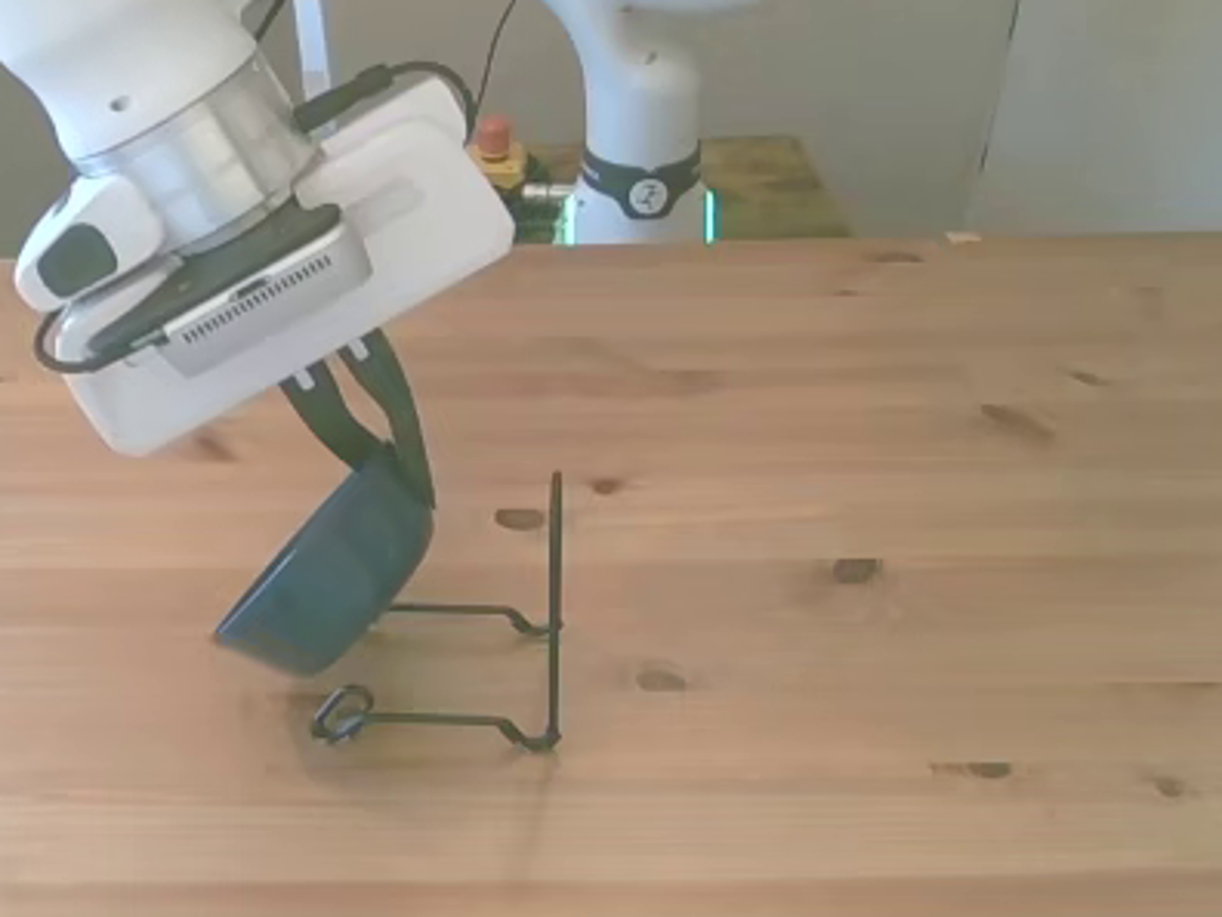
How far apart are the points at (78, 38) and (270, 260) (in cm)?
12.0
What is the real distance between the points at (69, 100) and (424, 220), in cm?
14.7
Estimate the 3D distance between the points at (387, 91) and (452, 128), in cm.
3.1
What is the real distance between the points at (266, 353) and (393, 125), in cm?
11.2
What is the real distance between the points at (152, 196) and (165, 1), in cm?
7.2
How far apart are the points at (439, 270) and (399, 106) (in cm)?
7.1
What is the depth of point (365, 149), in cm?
48.9
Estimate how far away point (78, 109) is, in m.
0.447
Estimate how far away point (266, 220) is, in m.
0.484
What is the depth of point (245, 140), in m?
0.461
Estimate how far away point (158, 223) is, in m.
0.464
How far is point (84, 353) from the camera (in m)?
0.501
